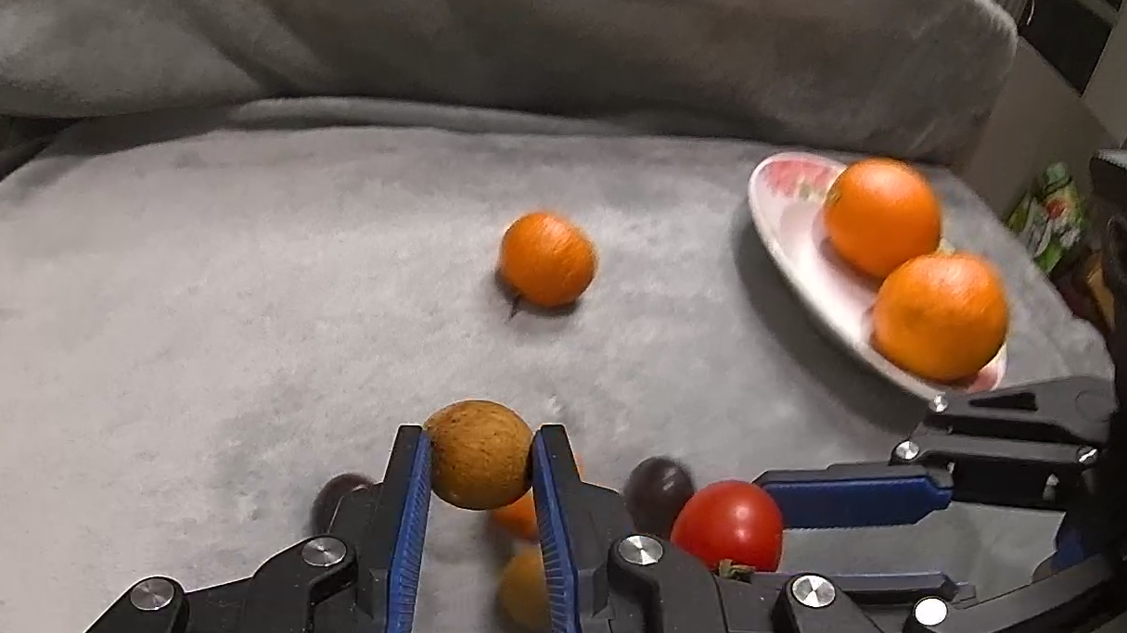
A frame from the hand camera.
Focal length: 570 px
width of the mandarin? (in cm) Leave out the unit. 3.8
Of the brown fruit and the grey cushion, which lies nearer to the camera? brown fruit
